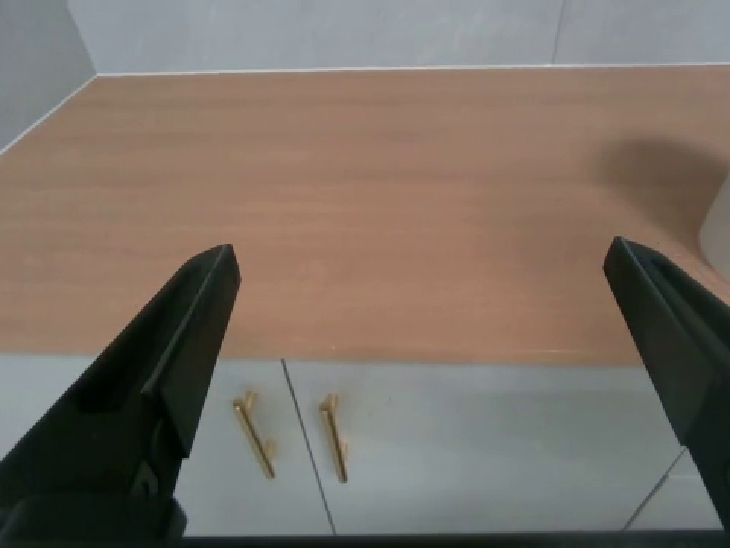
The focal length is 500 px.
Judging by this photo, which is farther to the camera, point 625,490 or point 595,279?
point 625,490

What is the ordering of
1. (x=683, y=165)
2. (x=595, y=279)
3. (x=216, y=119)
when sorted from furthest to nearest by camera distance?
(x=216, y=119) → (x=683, y=165) → (x=595, y=279)

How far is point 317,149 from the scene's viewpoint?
2.092ft

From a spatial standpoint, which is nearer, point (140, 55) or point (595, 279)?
point (595, 279)

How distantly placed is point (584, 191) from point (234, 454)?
0.493 meters

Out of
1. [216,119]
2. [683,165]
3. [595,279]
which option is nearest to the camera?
[595,279]

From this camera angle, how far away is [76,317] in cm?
44.1

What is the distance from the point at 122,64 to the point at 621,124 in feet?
2.668

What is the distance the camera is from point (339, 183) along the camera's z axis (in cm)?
57.4

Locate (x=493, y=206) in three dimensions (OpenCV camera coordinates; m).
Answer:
(0.137, -0.072, 0.524)

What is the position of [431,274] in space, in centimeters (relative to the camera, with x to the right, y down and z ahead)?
(6.0, 0.1, 44.9)

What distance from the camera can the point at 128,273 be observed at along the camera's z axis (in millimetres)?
478

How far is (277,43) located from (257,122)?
0.668 ft

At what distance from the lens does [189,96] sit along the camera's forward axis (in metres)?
0.794

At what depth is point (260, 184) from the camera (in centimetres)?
58.0

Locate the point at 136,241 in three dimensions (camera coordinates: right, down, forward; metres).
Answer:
(-0.232, -0.033, 0.514)

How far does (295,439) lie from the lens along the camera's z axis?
529 millimetres

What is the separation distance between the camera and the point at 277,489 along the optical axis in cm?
64.5

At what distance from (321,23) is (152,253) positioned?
1.651 ft

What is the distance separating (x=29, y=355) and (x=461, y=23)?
72.6 cm

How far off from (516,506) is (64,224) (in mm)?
640

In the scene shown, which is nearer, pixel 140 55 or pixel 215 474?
pixel 215 474

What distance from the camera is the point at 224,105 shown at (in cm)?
76.2
